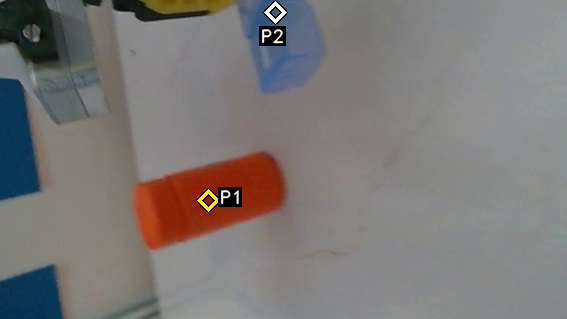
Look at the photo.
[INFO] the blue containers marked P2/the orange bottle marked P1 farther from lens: The orange bottle.
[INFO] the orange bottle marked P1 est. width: 5 centimetres.
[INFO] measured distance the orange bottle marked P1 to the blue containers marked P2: 20 centimetres.
